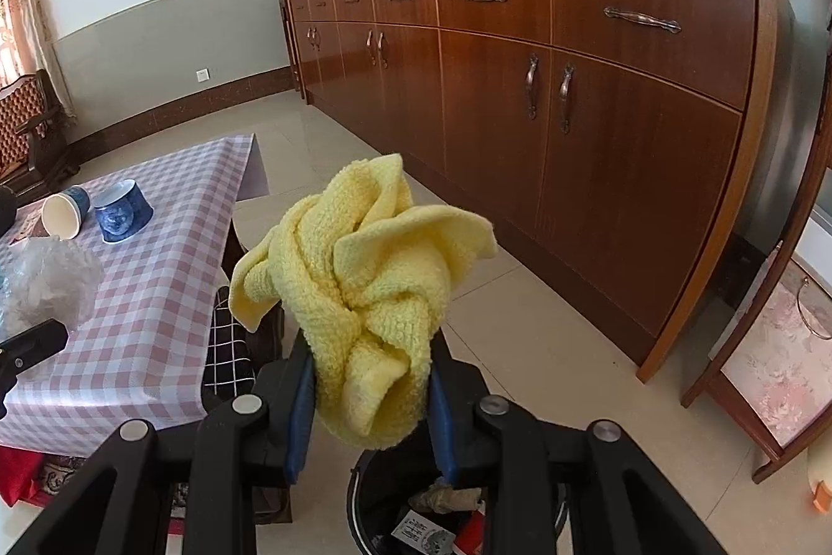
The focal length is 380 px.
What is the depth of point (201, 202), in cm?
47.4
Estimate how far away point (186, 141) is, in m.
2.18
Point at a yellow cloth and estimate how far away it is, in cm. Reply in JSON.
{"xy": [364, 268], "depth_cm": 10.4}
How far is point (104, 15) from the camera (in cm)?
189.0
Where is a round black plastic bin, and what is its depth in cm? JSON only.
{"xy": [385, 479], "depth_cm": 43.6}
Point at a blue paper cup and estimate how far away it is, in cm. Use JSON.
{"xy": [122, 209], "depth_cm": 41.0}
